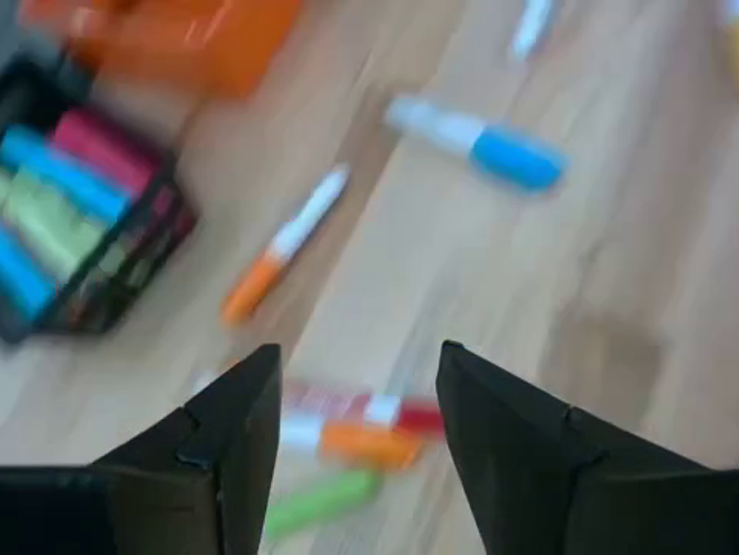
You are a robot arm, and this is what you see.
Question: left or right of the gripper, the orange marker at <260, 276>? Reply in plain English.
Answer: Relative to my fingers, the orange marker at <260, 276> is on my left.

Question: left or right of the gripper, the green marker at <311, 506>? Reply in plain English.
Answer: Relative to my fingers, the green marker at <311, 506> is on my left.

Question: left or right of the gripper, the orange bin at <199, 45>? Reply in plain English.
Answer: Relative to my fingers, the orange bin is on my left.

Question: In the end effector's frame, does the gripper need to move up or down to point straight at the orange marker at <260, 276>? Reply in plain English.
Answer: For pointing at the orange marker at <260, 276>, the required vertical shift in the tool frame is down.

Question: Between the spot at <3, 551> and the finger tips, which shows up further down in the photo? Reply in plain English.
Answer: The spot at <3, 551> is further down in the photo.

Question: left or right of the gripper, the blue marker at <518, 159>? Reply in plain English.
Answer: Relative to my fingers, the blue marker at <518, 159> is on my right.

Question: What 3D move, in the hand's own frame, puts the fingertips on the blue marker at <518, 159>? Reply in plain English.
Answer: Measured from the fingertips in the gripper's frame, the blue marker at <518, 159> lies 7.4 cm right, 3.3 cm up and 11.7 cm forward.

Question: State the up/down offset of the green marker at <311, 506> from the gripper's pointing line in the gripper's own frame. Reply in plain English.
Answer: In the eye-in-hand camera, the up/down gap between the gripper's aim and the green marker at <311, 506> is 9.0 cm down.

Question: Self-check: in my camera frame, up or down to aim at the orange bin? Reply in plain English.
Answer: To be aimed dead at the orange bin, I should move in my camera view up.

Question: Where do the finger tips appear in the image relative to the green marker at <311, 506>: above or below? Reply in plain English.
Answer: In the image, the finger tips are above the green marker at <311, 506>.

